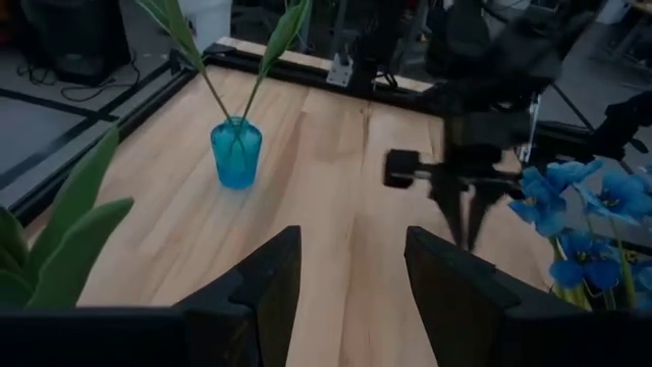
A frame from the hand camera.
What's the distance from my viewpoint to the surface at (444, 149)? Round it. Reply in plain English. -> The range from the camera to the surface at (444, 149) is 38 cm.
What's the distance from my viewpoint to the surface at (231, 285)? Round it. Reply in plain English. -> The range from the camera to the surface at (231, 285) is 7 cm.
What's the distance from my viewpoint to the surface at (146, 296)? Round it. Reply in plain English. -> The range from the camera to the surface at (146, 296) is 35 cm.
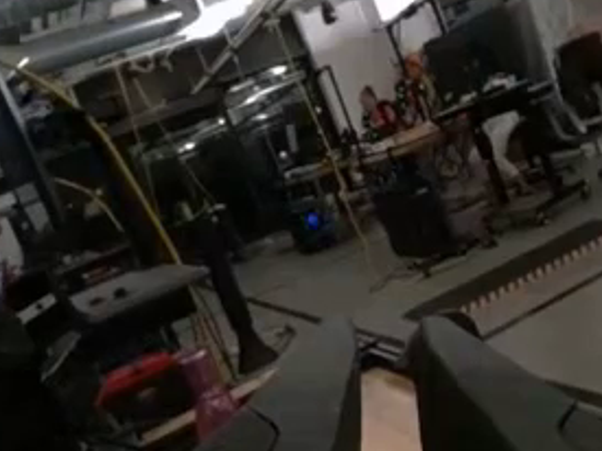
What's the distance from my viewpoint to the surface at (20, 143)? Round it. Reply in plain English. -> The range from the camera to the surface at (20, 143) is 108 cm.
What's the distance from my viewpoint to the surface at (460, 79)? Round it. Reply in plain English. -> The range from the camera to the surface at (460, 79) is 507 cm.
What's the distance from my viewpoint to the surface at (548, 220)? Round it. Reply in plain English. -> The range from the camera to the surface at (548, 220) is 462 cm.
